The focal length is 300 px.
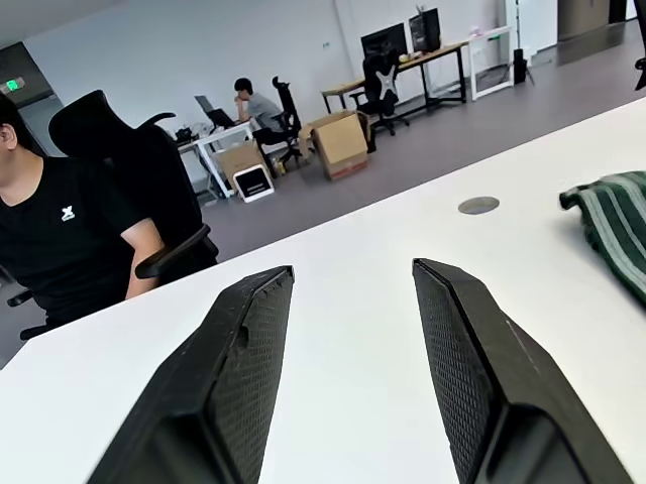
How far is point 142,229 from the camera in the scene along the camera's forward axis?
0.859m

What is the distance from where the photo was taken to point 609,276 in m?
0.265

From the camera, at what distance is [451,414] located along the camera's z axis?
69 millimetres

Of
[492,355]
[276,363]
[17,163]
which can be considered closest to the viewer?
[492,355]

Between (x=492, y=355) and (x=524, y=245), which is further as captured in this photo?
(x=524, y=245)

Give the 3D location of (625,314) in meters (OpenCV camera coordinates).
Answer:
(0.223, 0.042, 0.232)

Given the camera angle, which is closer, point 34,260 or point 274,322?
point 274,322

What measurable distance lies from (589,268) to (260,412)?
12.94 inches

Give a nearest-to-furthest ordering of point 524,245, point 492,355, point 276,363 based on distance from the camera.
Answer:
point 492,355 < point 276,363 < point 524,245

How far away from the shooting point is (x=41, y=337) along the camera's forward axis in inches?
22.19

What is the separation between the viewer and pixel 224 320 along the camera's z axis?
0.214 ft

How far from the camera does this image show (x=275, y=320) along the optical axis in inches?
3.30

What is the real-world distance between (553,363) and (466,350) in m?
0.015

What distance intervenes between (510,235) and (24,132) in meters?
1.194

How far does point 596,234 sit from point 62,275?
1.156 m

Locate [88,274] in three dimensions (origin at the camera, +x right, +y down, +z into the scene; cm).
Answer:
(-69.0, 4.5, 86.2)

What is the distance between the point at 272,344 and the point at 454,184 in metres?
0.511

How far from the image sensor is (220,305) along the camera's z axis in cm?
7.0

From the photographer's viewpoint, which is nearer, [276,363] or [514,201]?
[276,363]

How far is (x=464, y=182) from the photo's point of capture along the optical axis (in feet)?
1.668

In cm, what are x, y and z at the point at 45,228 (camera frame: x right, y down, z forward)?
(-77.1, -8.2, 81.8)

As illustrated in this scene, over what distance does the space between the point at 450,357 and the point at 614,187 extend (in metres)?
0.361

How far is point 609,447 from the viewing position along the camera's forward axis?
4.5 cm
